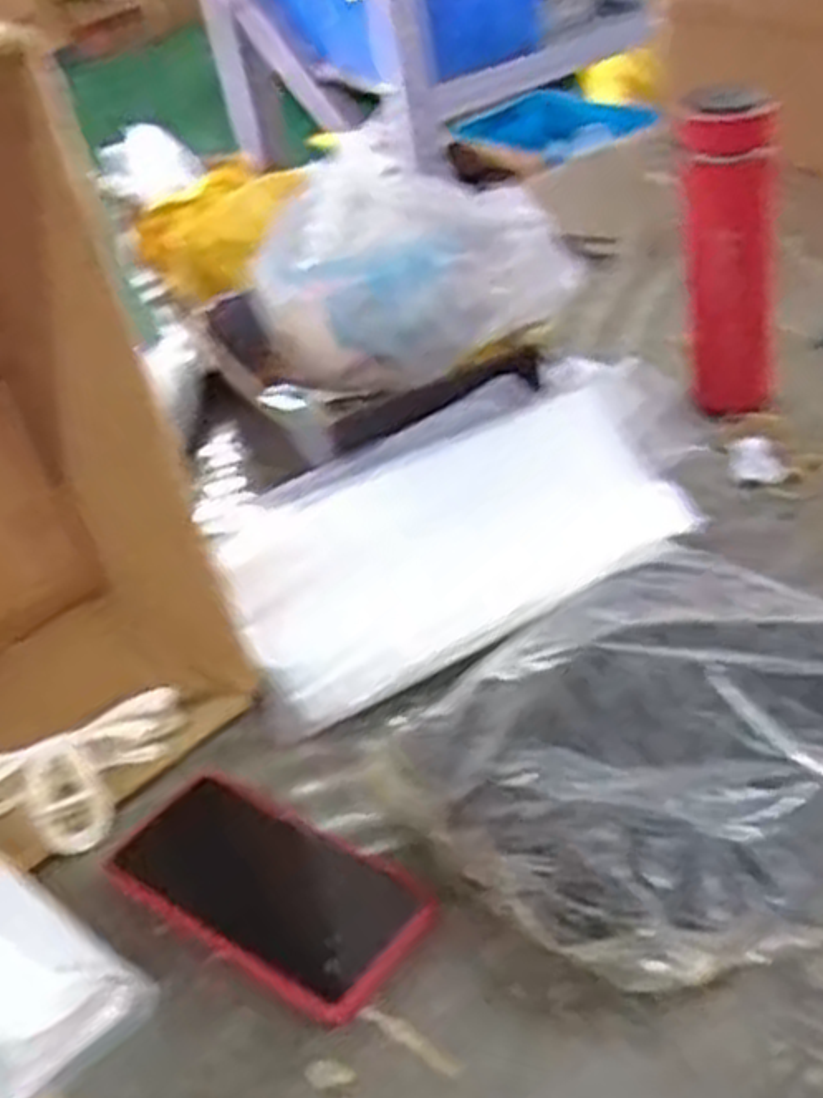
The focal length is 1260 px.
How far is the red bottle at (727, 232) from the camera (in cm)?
93.5
